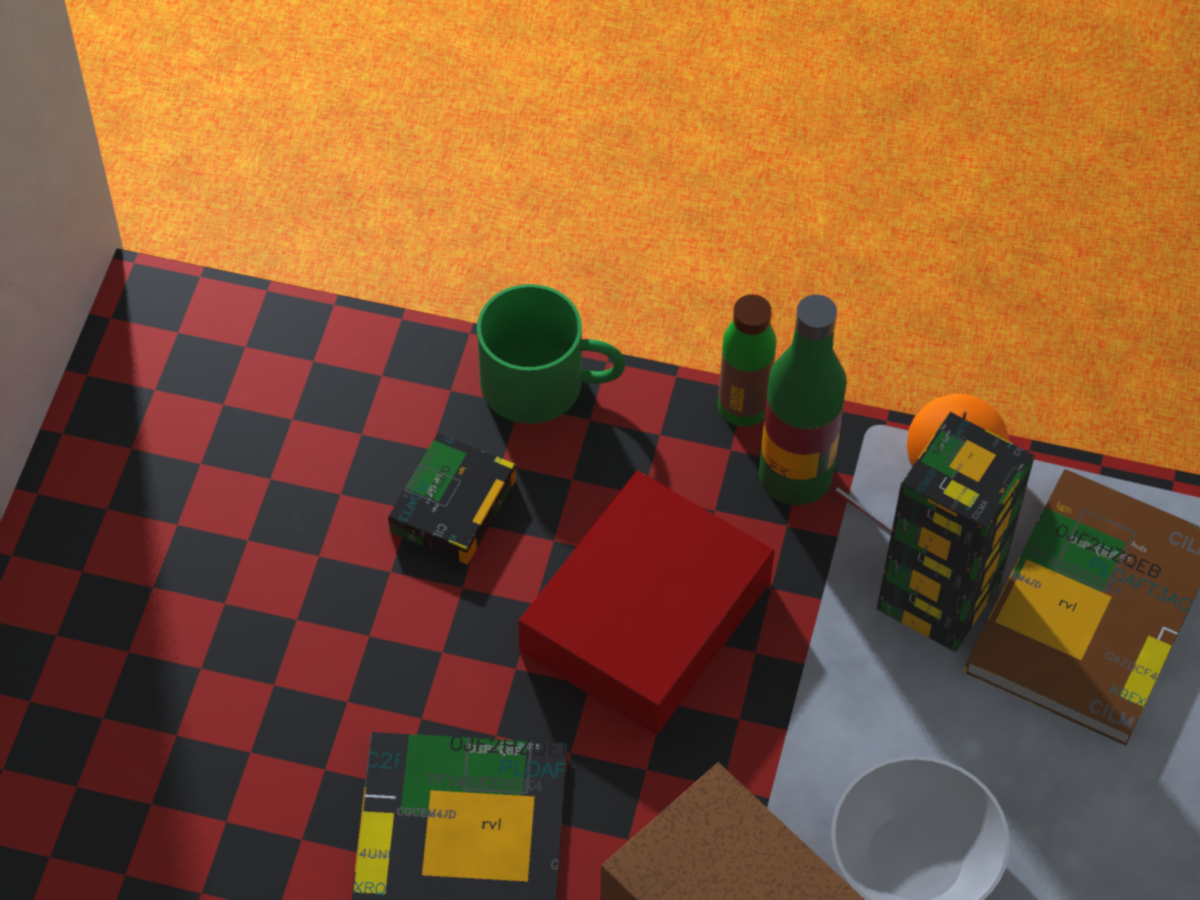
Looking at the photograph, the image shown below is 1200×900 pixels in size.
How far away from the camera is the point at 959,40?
3.36 metres

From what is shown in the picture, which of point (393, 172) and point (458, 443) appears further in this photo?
point (393, 172)

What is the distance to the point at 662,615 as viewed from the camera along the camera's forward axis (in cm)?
209.2

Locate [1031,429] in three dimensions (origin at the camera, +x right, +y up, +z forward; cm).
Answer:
(48.5, 2.3, 306.1)

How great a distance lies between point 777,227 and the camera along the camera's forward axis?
3.21 meters

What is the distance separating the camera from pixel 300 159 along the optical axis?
3.26 m

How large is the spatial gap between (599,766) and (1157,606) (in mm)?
456

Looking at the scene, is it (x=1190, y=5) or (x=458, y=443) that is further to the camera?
(x=1190, y=5)

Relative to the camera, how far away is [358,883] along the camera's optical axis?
2.02 meters

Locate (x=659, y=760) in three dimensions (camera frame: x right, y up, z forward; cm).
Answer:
(4.5, -23.7, 208.3)

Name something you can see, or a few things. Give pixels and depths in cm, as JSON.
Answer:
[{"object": "bowl", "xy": [920, 832], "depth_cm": 204.8}, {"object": "mug", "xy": [536, 354], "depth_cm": 227.6}]

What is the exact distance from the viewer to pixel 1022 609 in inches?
83.97

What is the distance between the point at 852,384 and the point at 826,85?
0.44 metres

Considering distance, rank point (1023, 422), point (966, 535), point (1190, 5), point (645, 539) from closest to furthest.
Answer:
point (966, 535), point (645, 539), point (1023, 422), point (1190, 5)

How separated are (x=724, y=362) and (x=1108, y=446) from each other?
3.228 feet

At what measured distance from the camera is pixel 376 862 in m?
2.03

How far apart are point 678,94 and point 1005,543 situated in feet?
4.41

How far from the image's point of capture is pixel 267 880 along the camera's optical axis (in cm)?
202.8
